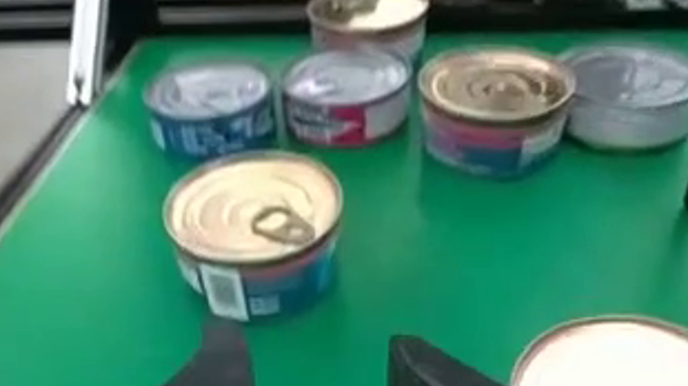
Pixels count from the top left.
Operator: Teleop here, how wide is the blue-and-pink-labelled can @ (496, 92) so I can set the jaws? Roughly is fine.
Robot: About 8 centimetres.
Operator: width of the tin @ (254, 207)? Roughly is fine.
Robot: About 8 centimetres.
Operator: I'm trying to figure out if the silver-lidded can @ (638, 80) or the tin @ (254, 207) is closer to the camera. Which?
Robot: The tin.
